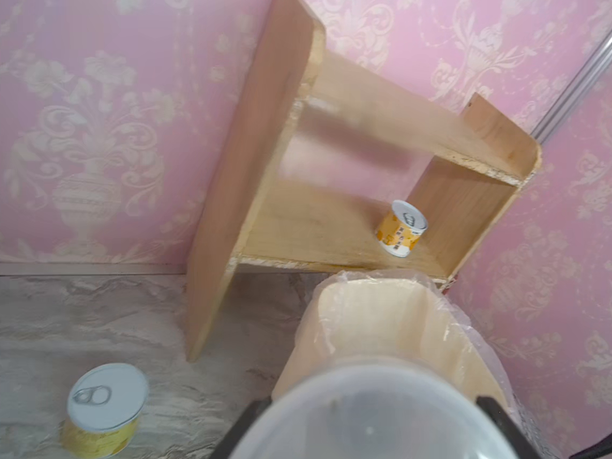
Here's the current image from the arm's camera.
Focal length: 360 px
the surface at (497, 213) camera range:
0.547 m
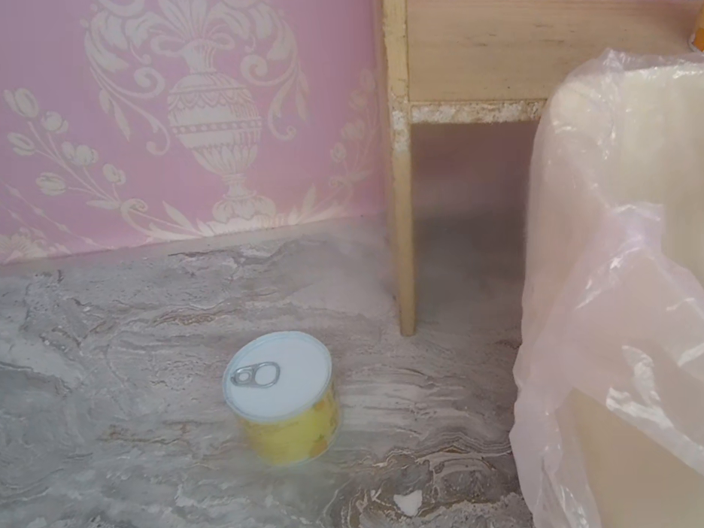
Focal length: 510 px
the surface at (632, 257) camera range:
0.145 m
